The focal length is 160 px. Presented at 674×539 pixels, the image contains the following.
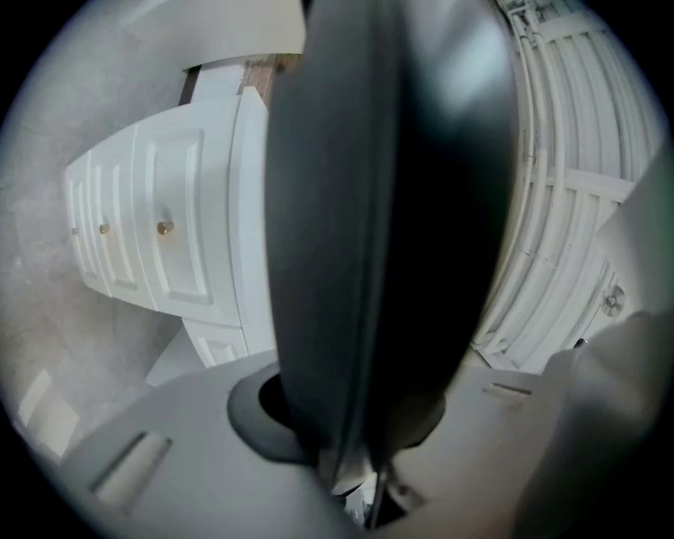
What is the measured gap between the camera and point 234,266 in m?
0.217

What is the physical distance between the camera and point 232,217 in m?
0.189

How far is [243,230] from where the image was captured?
0.206 metres

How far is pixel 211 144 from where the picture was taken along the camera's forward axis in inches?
5.69

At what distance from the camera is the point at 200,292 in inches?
8.84

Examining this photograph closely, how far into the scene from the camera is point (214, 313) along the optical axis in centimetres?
24.5

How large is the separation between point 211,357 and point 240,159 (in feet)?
1.383

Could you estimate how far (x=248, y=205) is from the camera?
196mm

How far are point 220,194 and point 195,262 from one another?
0.120m

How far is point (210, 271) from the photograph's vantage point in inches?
8.39

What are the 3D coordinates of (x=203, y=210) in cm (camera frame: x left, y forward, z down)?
(19.1, 17.7, -8.1)

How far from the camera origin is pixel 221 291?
0.754 ft

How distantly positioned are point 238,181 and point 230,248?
0.096m

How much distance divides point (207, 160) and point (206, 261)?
0.488 feet

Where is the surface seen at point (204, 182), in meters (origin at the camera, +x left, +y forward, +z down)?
(0.183, 0.163, -0.116)

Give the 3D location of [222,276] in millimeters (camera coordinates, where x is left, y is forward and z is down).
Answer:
(185, 220, 15)

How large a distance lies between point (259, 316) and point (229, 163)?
0.248 m
